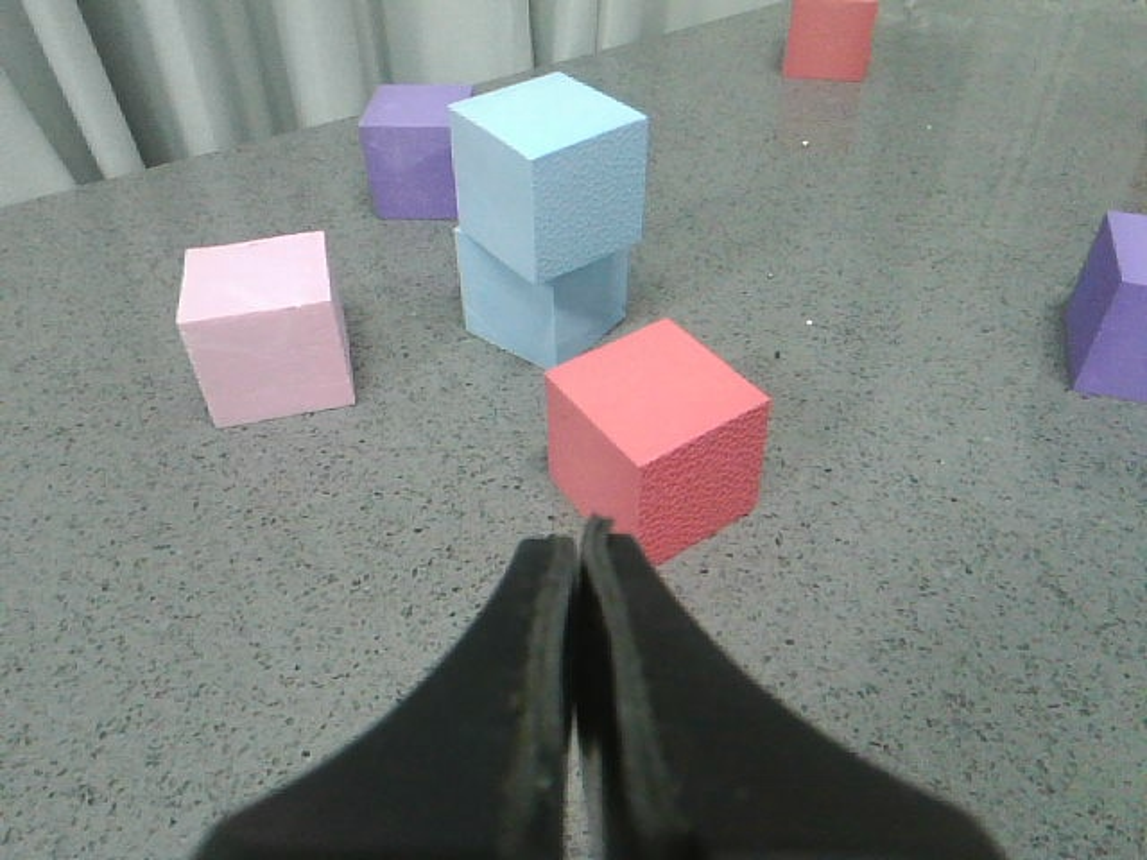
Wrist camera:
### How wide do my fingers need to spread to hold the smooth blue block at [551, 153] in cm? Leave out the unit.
8.2

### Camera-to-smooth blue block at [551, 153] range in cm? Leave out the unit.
33.7

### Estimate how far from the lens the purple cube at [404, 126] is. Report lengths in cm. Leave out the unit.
49.9

